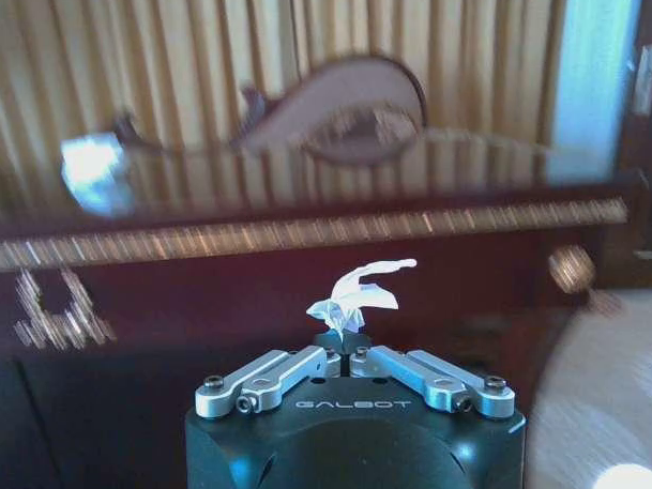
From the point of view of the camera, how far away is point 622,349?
147.5cm

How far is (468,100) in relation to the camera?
2.51 meters

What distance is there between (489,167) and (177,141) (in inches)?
88.38

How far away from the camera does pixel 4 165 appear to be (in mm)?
2329

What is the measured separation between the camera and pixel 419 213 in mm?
414

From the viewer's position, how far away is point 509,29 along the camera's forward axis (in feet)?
7.90

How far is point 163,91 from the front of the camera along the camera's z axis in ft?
7.64

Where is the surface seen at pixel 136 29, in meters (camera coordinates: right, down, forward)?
(-1.016, -1.156, 2.210)

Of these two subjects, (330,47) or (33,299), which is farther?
(330,47)

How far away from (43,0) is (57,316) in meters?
2.47

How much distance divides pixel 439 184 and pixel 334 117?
1324 mm

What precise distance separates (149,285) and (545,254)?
413 mm

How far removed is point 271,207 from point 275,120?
160.1 cm

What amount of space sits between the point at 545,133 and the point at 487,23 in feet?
2.43

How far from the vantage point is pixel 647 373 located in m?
1.35

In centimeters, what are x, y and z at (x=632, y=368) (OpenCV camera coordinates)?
(100.0, 40.6, 137.3)

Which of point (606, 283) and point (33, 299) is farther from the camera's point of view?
point (606, 283)

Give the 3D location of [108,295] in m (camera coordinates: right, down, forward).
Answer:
(-0.222, 0.053, 0.422)

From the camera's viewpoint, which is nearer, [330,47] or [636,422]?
[636,422]

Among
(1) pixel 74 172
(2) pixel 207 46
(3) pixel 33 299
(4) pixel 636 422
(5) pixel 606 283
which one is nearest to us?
(3) pixel 33 299

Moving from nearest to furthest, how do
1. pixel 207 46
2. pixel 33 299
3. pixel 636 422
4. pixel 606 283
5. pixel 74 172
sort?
pixel 33 299, pixel 74 172, pixel 636 422, pixel 606 283, pixel 207 46

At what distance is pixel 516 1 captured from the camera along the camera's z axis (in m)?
2.36

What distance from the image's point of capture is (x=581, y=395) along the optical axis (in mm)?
1271
